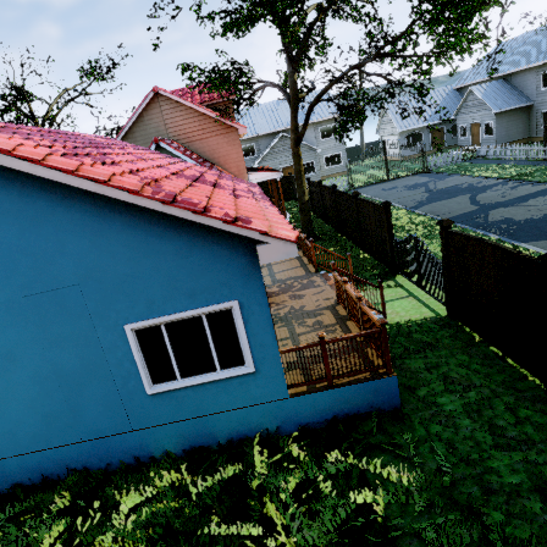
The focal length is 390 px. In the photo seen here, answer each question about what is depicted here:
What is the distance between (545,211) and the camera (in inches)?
709

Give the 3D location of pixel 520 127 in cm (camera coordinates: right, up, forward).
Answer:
(2167, 1297, 3667)

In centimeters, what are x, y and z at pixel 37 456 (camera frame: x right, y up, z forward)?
(-453, -349, 712)

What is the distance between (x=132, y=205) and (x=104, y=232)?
0.64 m

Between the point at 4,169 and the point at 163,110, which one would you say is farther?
the point at 163,110

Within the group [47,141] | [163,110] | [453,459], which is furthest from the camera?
[163,110]

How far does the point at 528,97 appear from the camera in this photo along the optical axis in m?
36.1

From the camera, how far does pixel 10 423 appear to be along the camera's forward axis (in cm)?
686

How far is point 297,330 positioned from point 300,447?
2.94 metres

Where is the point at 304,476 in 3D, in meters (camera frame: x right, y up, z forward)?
(0.47, -3.28, 6.43)

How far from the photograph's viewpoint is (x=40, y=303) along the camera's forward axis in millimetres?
6257

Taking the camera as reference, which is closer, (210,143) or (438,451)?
(438,451)

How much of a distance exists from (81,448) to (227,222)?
523 cm

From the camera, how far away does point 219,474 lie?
22.0 ft

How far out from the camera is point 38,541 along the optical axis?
604cm

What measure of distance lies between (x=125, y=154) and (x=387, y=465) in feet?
29.1

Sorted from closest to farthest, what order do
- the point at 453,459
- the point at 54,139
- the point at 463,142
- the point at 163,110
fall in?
the point at 453,459
the point at 54,139
the point at 163,110
the point at 463,142

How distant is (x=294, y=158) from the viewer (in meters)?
19.0

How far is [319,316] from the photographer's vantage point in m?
10.2

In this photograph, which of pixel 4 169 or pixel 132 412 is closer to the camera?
pixel 4 169

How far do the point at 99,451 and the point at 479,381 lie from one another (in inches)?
295

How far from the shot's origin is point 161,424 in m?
7.20

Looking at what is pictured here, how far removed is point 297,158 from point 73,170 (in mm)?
14659
